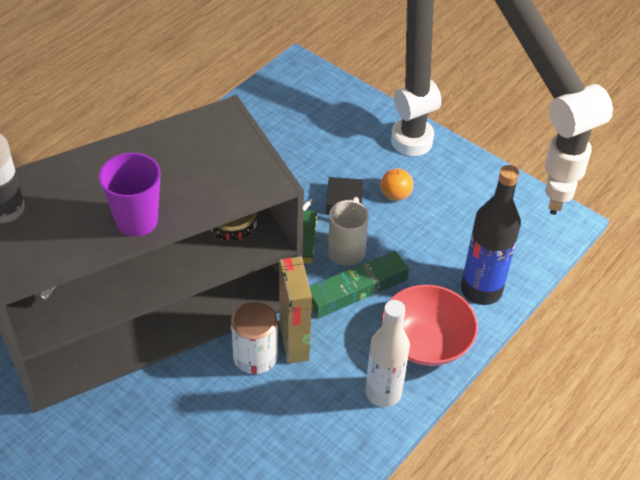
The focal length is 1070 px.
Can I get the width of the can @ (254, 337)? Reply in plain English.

Edge to edge, the can @ (254, 337) spans 0.07 meters.

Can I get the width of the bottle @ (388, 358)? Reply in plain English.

Edge to edge, the bottle @ (388, 358) spans 0.06 meters.

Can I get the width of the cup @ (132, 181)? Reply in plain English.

Edge to edge, the cup @ (132, 181) spans 0.07 meters.

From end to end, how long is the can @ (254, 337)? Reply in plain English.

The span of the can @ (254, 337) along its longest direction is 0.12 meters.

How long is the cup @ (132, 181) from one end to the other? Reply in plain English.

In real life, the cup @ (132, 181) is about 0.12 meters long.

